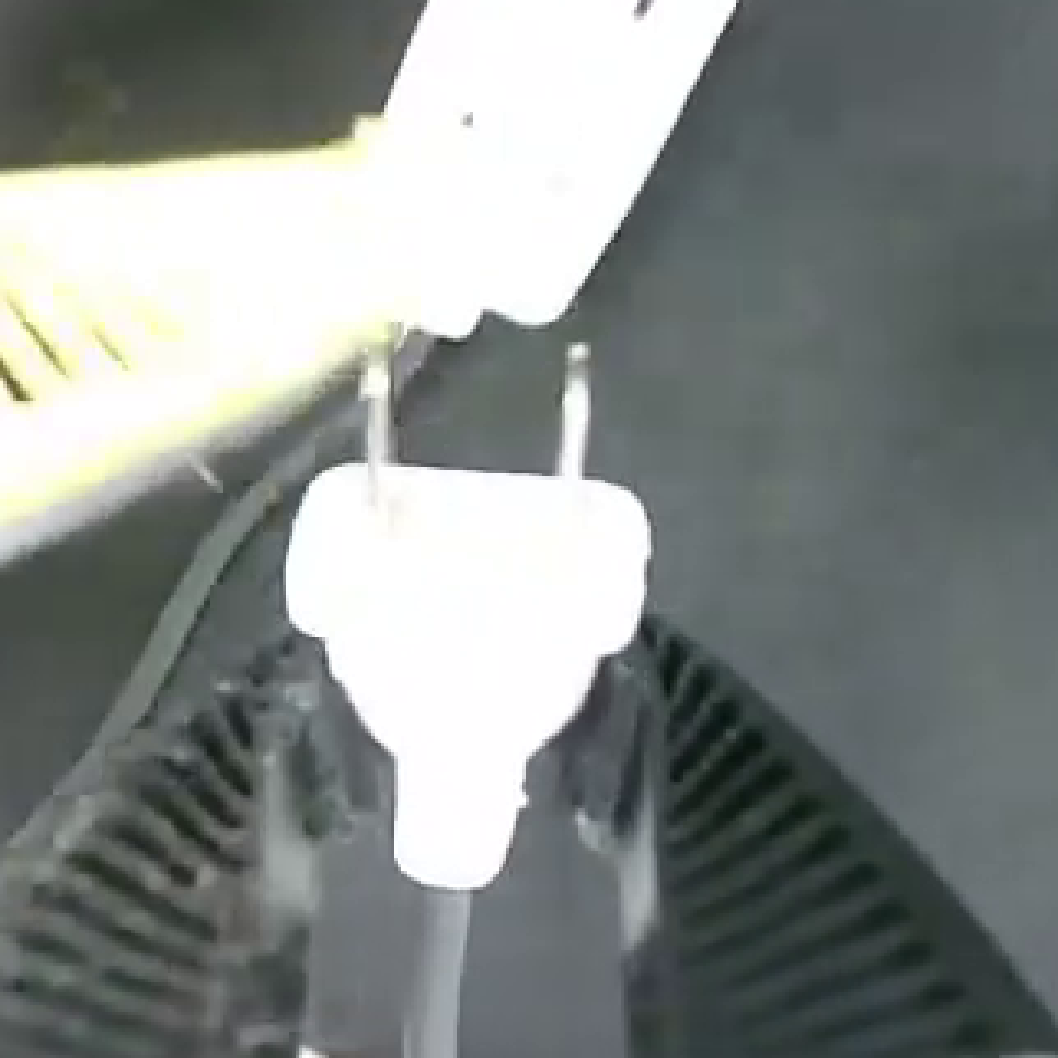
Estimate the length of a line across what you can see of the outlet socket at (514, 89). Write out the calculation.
Physical span ≈ 3.0 cm
Edges: (411, 38), (655, 160)
Span in the image = √((655 - 411)² + (160 - 38)²) = 273 px
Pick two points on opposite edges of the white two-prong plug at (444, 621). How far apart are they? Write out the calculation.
Physical span ≈ 2.8 cm
Edges: (294, 621), (639, 621)
Span in the image = 639 - 294 = 345 px
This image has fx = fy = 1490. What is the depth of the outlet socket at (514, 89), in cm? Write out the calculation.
Depth = focal length · physical span / span in the image = 1490 · 3.0 / 273 = 16.4 cm
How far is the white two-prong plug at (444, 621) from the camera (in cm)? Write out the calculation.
Depth = focal length · physical span / span in the image = 1490 · 2.8 / 345 = 12.1 cm
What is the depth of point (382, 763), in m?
0.127
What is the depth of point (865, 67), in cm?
18.1
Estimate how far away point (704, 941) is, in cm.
9.3
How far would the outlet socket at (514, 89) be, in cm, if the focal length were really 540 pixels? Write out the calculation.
Depth = focal length · physical span / span in the image = 540 · 3.0 / 273 = 5.9 cm
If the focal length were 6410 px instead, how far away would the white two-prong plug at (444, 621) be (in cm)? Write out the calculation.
Depth = focal length · physical span / span in the image = 6410 · 2.8 / 345 = 52.0 cm
